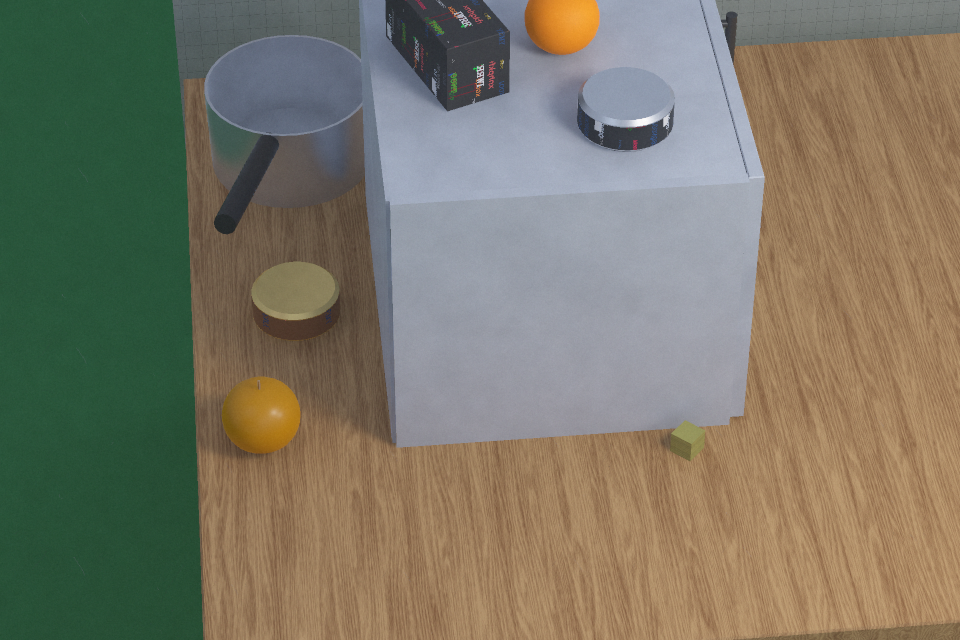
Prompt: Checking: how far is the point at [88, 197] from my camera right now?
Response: 3.83 m

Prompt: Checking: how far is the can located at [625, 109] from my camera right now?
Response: 2.42 m

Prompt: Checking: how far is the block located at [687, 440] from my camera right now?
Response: 2.54 m

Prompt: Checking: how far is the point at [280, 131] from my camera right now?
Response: 2.91 m

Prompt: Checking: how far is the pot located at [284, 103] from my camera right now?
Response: 2.94 m

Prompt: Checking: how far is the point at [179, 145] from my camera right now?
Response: 3.92 m

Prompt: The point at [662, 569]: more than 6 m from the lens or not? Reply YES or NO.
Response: NO

